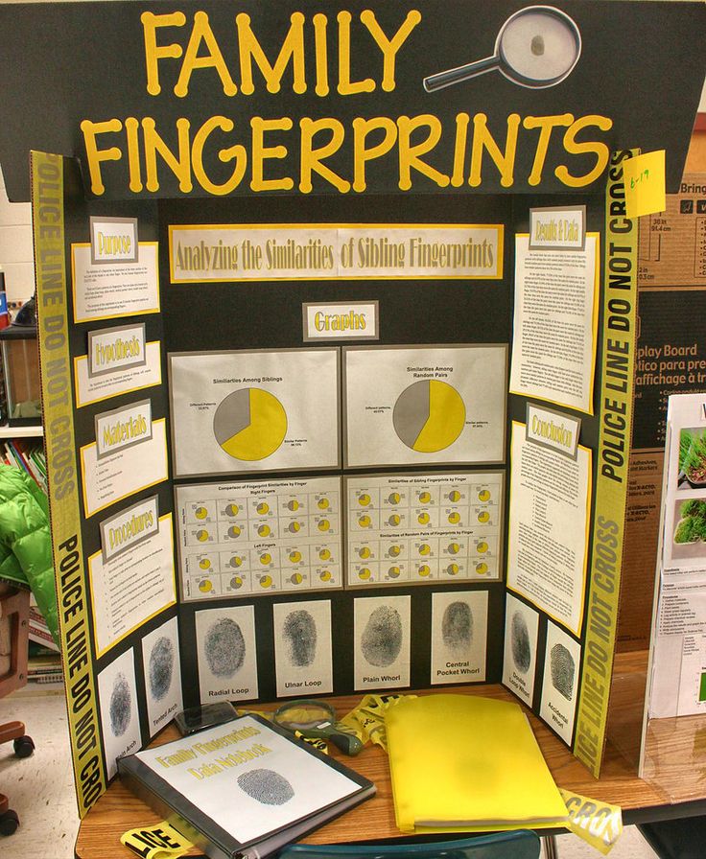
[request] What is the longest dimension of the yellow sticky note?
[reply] About 0.08m.
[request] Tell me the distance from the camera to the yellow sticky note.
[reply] About 1.49m.
